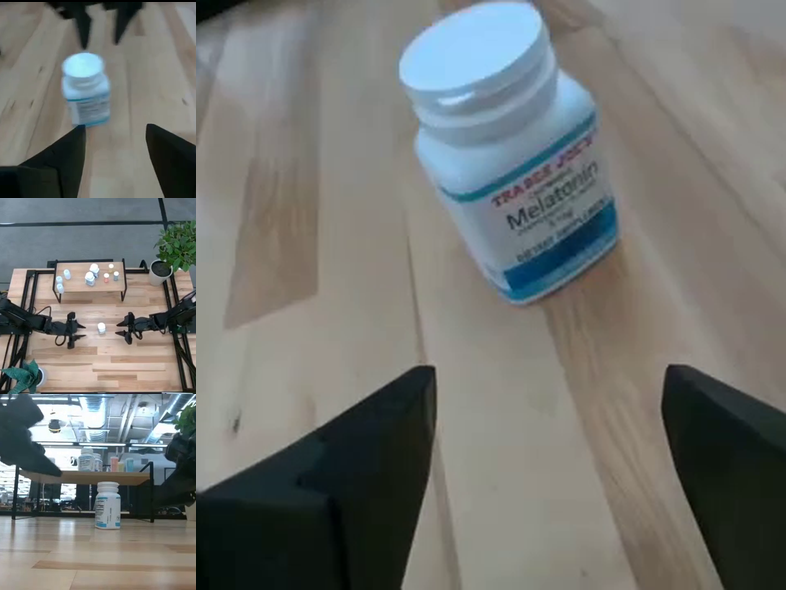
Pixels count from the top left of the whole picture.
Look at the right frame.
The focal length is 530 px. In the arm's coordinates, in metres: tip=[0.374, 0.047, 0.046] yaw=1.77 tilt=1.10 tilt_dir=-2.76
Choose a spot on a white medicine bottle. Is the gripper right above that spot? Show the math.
White medicine bottle: pixel (506, 156)
Going straight down, the gripper lands at: (603, 480)
Error right in the image ~ -0.004 m
Error up in the image ~ 0.064 m
Image right, in the arm's axes = (cos(yaw), sin(yaw)) = (cos(1.77), sin(1.77)) = (-0.198, 0.980)
Image up, in the arm's axes = (-sin(yaw), cos(yaw)) = (-0.980, -0.198)
Move = error right * image right + error up * image up = -0.004 * (-0.198, 0.980) + 0.064 * (-0.980, -0.198) = (-0.062, -0.017) m
New position = tip + move = (0.374, 0.047) + (-0.062, -0.017) = (0.312, 0.030) m
Length of the move = sqrt((-0.062)**2 + (-0.017)**2) = 0.064 m
Lined up (within 0.02 m)? 0.064 >= 0.02, so no
